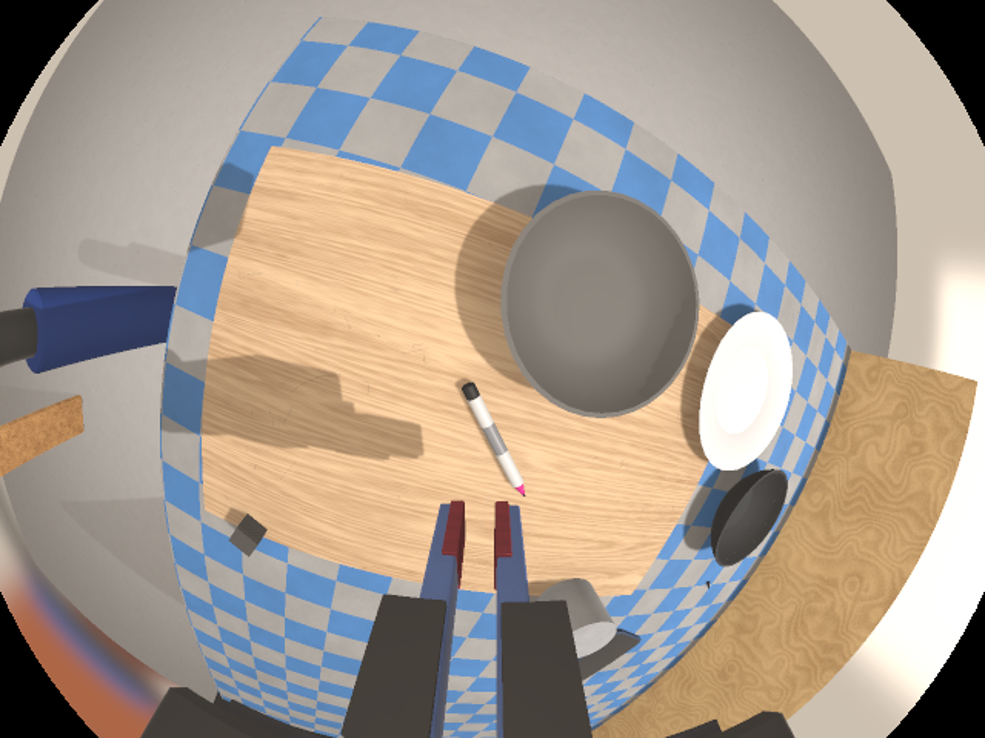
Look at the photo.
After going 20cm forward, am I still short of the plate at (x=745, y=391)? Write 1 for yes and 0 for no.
0
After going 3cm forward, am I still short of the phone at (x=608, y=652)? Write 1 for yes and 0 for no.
1
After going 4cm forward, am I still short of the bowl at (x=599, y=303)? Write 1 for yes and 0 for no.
1
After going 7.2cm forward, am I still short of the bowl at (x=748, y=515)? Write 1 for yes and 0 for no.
1
